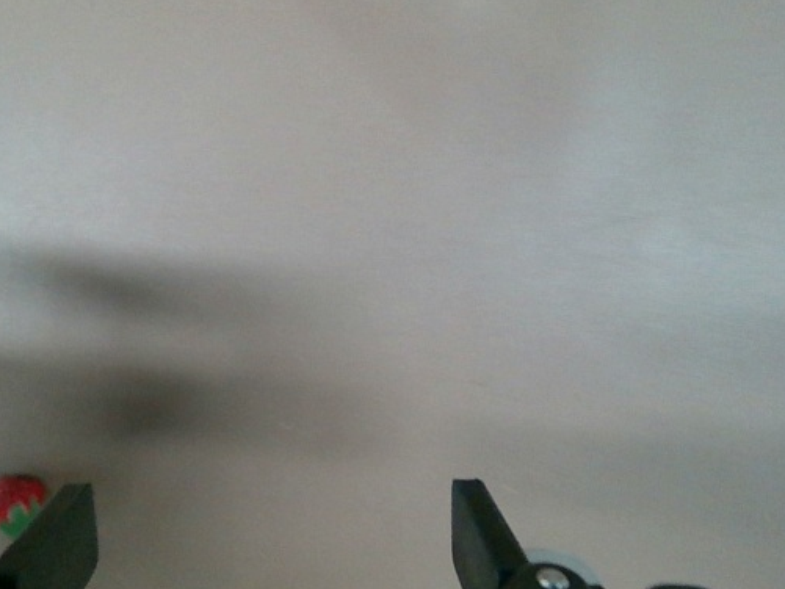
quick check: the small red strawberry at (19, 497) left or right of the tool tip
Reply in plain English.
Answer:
Left for the small red strawberry at (19, 497).
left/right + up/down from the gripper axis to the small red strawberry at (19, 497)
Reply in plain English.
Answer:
The gripper should go 15.7 cm left and 9.2 cm down.
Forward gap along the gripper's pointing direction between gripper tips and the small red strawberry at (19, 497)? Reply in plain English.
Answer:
17.4 cm ahead.
